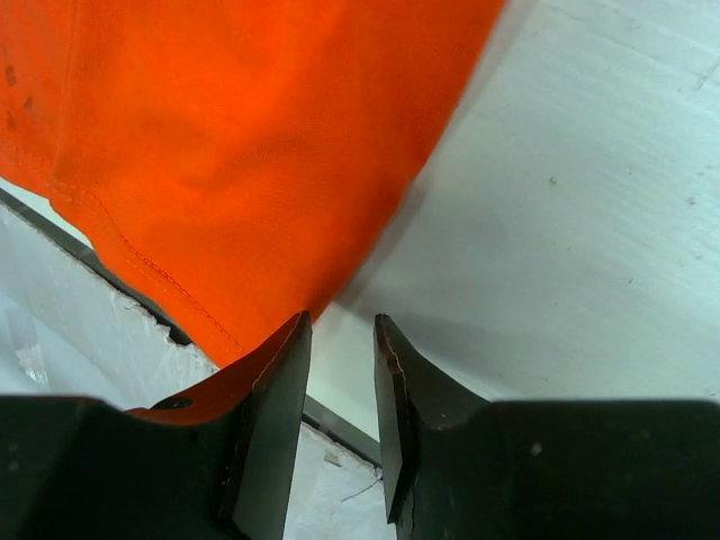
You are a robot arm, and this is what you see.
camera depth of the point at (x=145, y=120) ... 14.9 cm
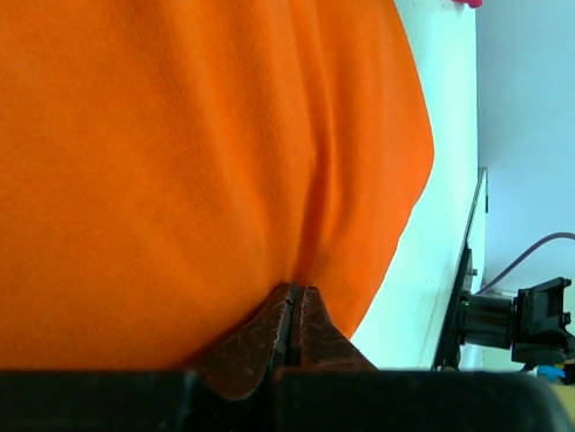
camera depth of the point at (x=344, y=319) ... 16.2 cm
